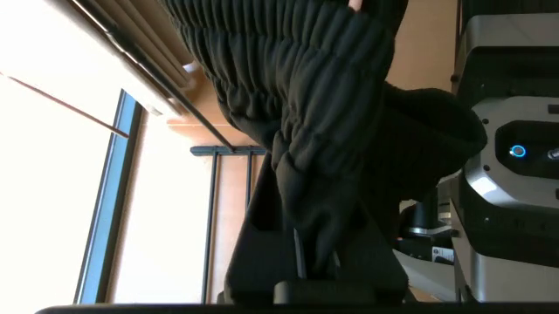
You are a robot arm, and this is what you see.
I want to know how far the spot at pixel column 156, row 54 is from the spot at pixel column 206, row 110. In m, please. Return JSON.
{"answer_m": 0.333}

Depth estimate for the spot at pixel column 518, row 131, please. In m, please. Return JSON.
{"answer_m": 0.367}

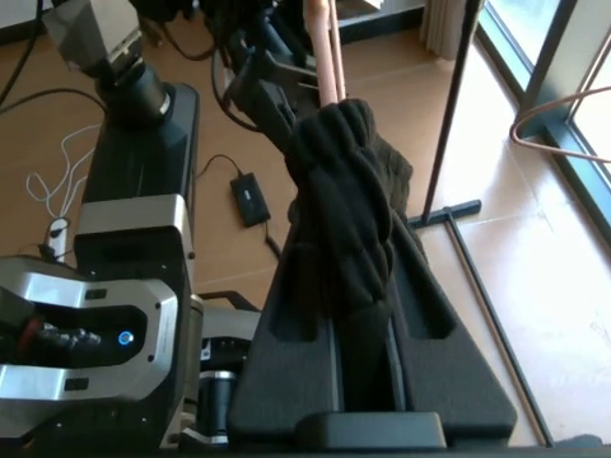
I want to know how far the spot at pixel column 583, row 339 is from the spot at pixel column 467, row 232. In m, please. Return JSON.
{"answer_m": 0.445}

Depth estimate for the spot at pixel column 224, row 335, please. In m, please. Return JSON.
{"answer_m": 1.102}

